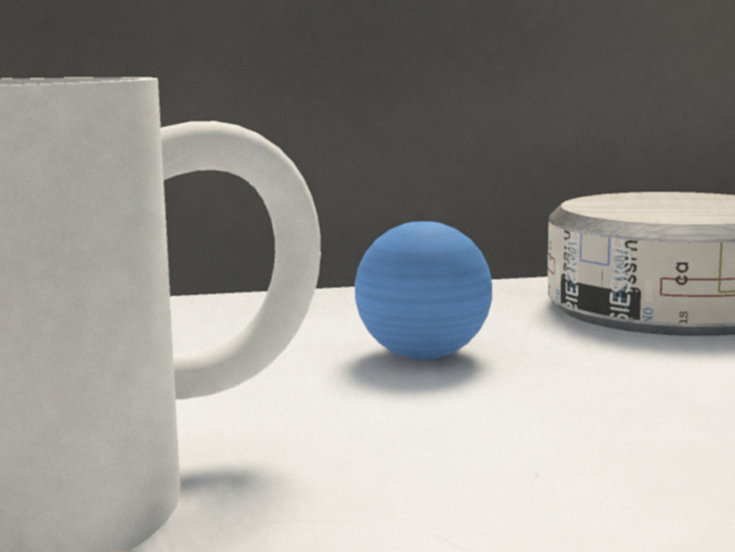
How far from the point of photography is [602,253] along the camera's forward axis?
33.0cm

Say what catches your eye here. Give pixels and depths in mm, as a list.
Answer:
- ball [424,290]: 284 mm

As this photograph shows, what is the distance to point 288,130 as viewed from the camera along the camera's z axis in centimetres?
67.5

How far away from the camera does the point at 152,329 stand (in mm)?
192

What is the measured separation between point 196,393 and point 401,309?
79mm

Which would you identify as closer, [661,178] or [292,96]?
[292,96]

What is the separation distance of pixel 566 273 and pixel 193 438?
0.495 feet

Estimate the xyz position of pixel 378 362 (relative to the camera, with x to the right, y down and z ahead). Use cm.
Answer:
(0.3, 2.5, 30.3)

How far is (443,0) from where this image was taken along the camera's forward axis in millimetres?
675

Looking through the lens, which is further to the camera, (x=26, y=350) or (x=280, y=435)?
(x=280, y=435)

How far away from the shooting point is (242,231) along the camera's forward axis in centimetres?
68.3

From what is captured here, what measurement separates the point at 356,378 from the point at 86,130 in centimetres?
13.5

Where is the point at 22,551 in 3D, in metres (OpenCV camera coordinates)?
(-0.057, 0.045, 0.173)

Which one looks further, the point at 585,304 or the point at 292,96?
the point at 292,96

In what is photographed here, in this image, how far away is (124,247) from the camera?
18.1 cm

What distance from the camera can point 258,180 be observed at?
0.223m

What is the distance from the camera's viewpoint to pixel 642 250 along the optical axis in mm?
321

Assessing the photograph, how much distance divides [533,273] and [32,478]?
576 millimetres
